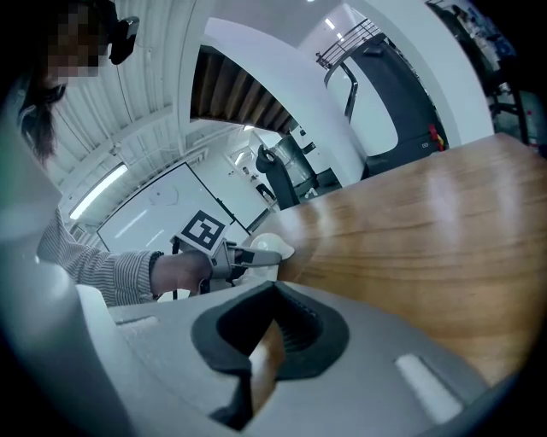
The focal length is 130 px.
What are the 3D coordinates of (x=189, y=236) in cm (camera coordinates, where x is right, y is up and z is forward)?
(-12.2, -2.8, 16.6)

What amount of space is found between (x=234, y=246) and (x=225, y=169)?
3.628 m

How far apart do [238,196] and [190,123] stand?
6.707 ft

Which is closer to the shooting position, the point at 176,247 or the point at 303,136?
the point at 176,247

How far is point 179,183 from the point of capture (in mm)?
1254

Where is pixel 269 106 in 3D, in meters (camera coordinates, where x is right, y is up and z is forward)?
(-0.088, 2.189, 2.080)

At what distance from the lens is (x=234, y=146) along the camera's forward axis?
3.542m

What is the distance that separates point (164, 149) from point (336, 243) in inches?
128.08

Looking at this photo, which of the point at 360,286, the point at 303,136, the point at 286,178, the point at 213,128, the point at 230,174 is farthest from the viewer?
the point at 230,174

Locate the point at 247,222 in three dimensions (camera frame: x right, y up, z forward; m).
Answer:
(-0.717, -0.132, 3.423)

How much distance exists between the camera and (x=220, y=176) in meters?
3.240

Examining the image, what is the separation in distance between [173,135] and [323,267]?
317.7cm

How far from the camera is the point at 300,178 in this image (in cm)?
230.5

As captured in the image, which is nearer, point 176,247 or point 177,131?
point 176,247

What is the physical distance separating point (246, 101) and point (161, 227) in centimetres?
241.4

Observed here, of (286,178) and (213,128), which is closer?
(286,178)

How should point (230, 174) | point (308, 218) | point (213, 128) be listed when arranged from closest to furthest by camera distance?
point (308, 218), point (213, 128), point (230, 174)

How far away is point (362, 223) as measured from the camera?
222mm

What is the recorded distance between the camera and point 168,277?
6.11 inches

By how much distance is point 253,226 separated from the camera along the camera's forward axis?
3.461 meters

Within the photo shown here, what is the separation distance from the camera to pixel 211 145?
3156 millimetres

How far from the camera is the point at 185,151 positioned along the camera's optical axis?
7.477 feet

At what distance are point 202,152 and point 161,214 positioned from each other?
2.324 metres
